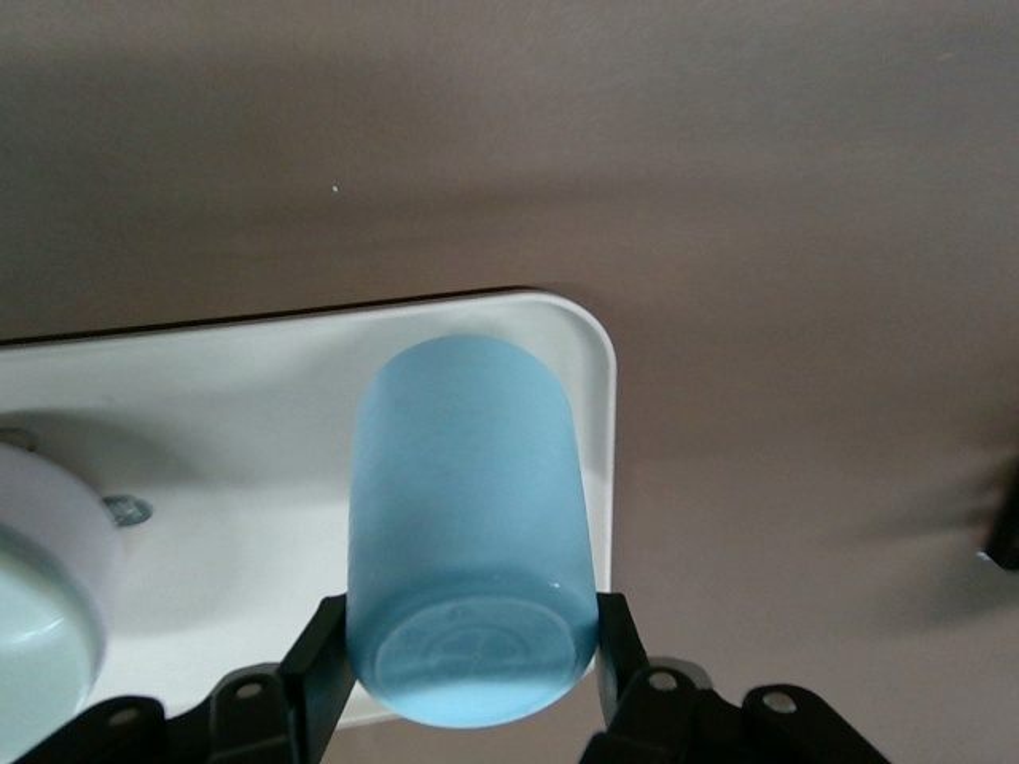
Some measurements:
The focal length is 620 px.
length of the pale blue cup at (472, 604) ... 105 mm
